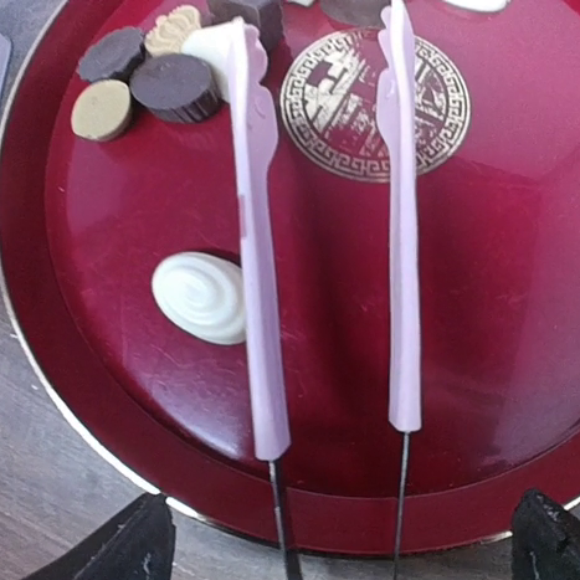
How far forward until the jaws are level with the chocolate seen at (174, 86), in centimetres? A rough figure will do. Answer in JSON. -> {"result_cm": 8}
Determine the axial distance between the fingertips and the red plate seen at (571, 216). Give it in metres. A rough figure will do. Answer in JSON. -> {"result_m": 0.07}
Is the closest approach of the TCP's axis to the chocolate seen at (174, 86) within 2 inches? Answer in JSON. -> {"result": false}
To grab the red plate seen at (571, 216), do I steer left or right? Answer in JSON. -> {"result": "right"}
